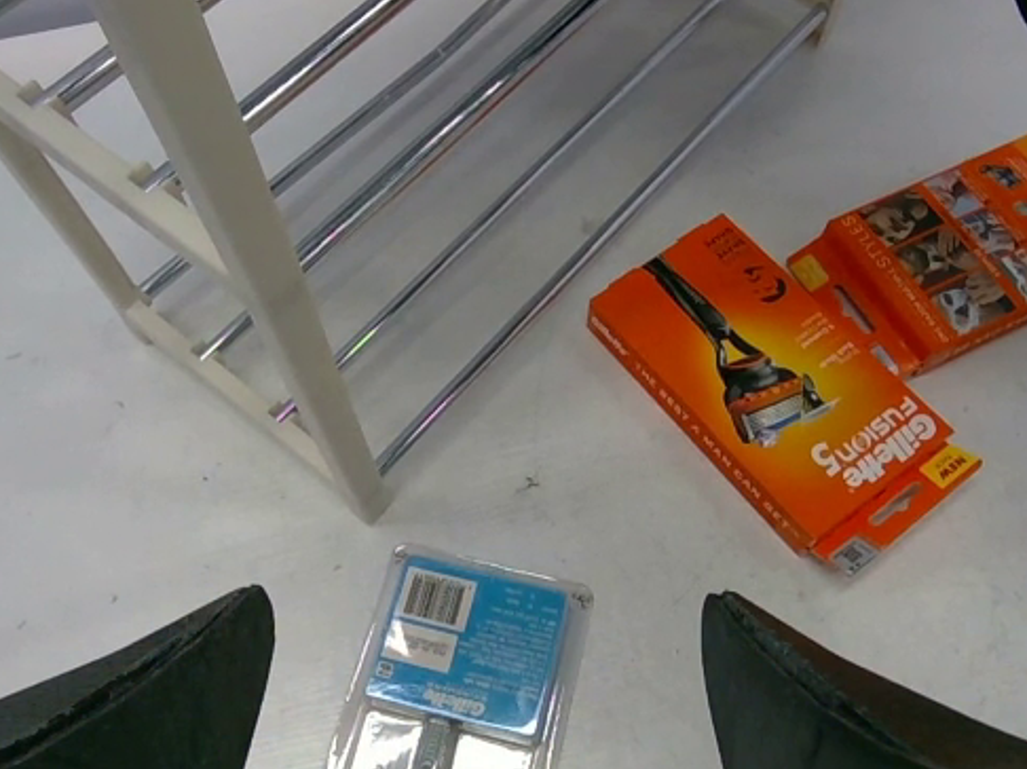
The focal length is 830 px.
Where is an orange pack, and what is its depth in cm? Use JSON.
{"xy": [825, 440], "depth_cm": 41.6}
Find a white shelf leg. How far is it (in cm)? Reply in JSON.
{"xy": [157, 34], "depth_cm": 16.7}
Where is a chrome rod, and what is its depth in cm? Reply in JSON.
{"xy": [425, 419], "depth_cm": 44.3}
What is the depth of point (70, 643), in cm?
40.4
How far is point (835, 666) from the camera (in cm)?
10.5
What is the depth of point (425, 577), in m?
0.394
